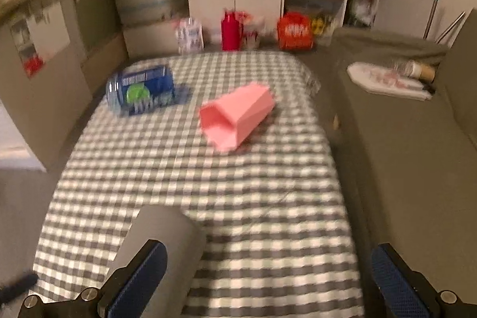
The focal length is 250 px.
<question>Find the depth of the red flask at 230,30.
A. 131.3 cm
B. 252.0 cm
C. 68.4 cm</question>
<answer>A. 131.3 cm</answer>
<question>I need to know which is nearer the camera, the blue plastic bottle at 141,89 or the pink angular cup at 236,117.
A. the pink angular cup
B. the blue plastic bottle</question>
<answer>A. the pink angular cup</answer>
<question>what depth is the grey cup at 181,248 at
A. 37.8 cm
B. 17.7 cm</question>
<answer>B. 17.7 cm</answer>
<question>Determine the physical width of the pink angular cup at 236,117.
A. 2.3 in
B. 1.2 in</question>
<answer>A. 2.3 in</answer>
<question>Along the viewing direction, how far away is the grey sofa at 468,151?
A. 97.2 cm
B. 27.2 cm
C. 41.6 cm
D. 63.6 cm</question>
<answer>D. 63.6 cm</answer>
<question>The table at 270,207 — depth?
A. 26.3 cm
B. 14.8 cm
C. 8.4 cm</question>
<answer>A. 26.3 cm</answer>
